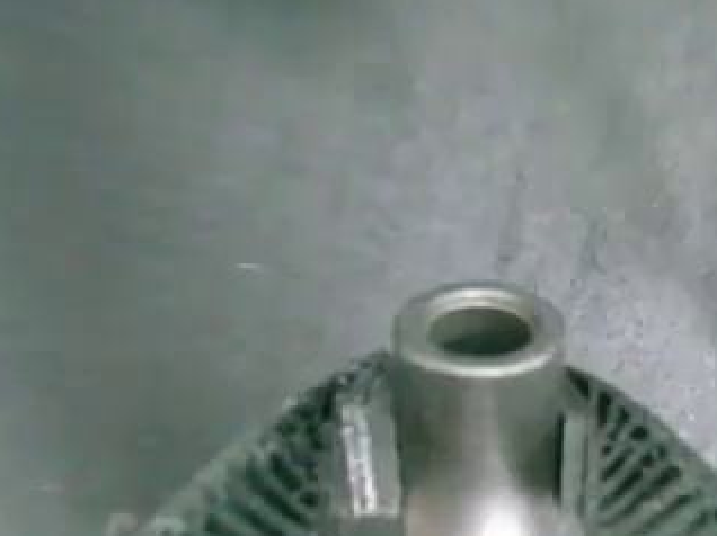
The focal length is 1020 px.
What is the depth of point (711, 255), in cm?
21.5
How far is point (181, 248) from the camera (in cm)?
22.6
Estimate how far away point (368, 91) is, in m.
0.214
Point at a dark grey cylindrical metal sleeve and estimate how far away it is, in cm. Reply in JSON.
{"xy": [481, 372], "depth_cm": 11.1}
